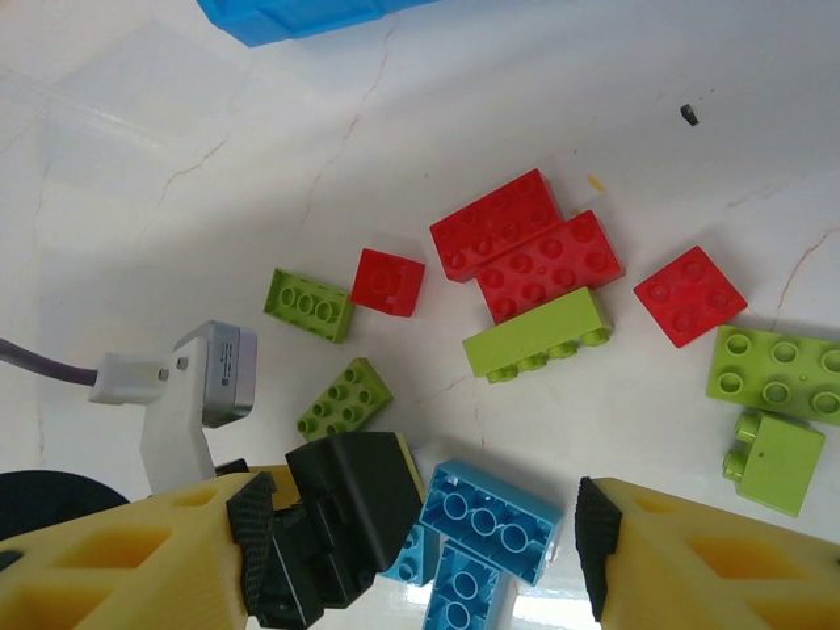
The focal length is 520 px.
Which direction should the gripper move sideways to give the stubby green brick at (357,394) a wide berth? right
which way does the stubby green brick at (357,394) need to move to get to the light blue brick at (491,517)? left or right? right
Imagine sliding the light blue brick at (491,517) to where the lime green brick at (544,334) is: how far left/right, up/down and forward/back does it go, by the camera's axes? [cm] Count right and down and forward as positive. +2.0, -9.1, -2.4
